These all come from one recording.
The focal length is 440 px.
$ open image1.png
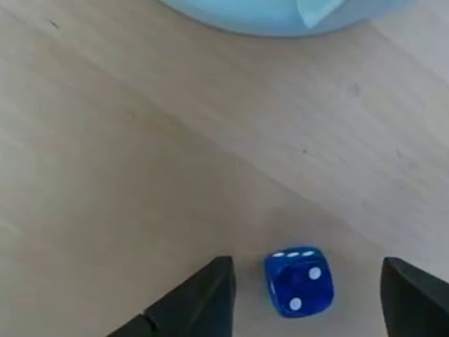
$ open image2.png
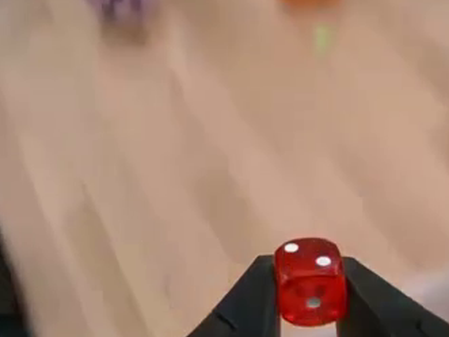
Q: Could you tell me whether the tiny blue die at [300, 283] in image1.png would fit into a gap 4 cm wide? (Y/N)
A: Y.
